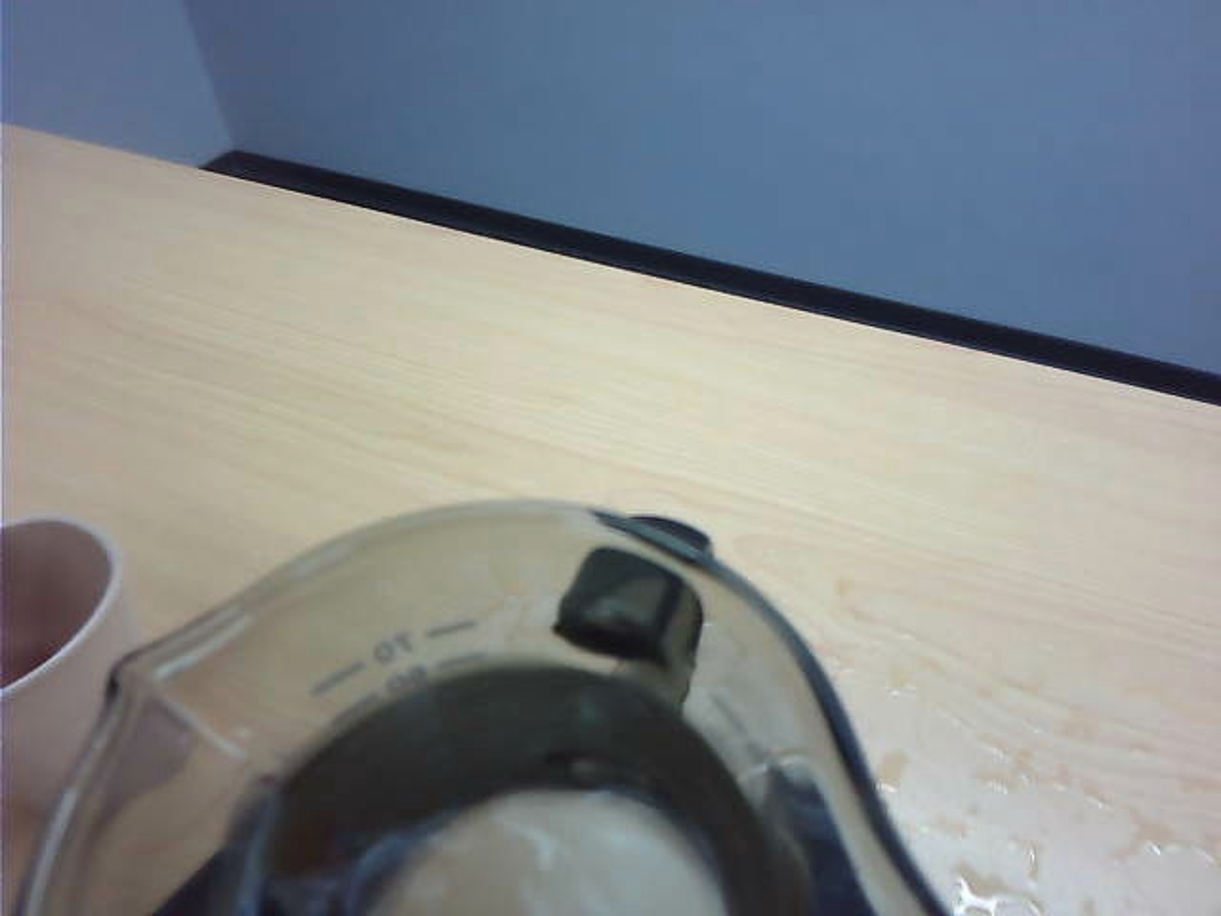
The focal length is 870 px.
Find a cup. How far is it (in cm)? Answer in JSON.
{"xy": [65, 615], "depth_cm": 30.5}
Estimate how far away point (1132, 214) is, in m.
1.29
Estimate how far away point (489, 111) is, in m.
1.77
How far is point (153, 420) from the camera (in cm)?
46.4
